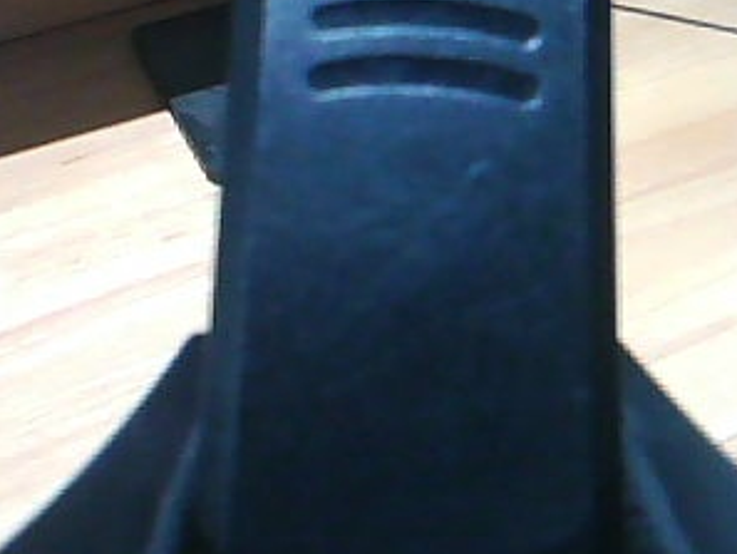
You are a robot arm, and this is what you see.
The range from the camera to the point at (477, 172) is 4in.
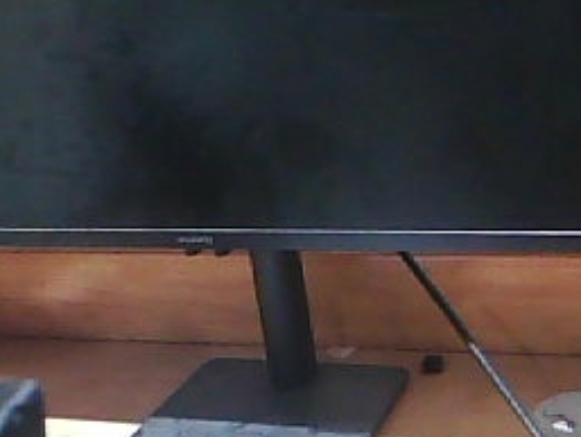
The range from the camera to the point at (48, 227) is 30in.
